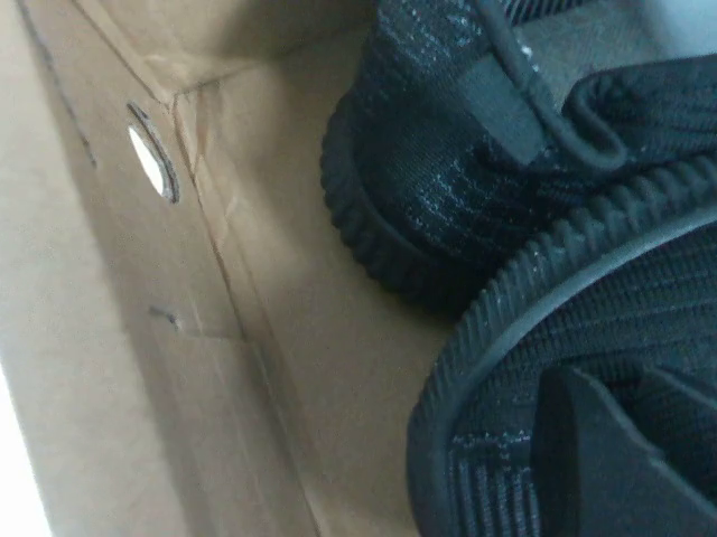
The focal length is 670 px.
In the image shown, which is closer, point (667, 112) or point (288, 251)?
point (667, 112)

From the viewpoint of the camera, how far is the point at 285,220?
217 millimetres

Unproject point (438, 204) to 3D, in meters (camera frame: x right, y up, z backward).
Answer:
(0.020, 0.018, -0.164)

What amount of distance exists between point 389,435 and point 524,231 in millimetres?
78

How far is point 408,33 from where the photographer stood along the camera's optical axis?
149mm

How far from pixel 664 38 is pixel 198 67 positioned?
134 millimetres

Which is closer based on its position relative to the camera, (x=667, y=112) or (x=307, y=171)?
(x=667, y=112)

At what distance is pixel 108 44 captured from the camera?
0.171m

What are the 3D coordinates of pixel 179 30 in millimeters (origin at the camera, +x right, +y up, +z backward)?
(-49, 69, -191)

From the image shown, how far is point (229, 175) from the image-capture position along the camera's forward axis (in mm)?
220

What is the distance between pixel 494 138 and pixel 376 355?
0.281 feet

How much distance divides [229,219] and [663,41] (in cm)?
13.5

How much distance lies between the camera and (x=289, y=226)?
0.217 metres

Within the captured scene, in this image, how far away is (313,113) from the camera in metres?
0.222

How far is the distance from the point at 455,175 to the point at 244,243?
8.4cm

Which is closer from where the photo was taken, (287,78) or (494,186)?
(494,186)

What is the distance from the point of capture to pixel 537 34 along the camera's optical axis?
0.599 ft

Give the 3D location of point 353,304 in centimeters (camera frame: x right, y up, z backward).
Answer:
(0.0, -0.9, -21.1)

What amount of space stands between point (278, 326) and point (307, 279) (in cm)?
1.7

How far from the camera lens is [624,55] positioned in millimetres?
181

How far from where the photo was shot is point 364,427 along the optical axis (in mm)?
204
